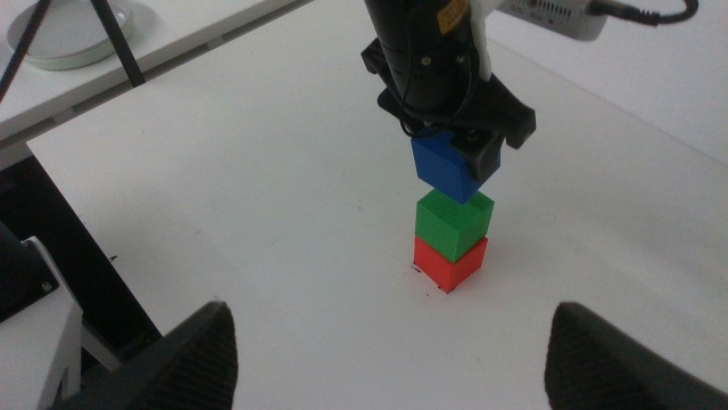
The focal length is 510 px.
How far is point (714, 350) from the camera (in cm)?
47.4
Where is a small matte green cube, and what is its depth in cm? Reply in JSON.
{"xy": [451, 226], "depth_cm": 43.7}
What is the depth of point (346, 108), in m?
0.690
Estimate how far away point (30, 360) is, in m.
0.458
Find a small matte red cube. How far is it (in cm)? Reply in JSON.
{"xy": [448, 273], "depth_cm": 48.9}
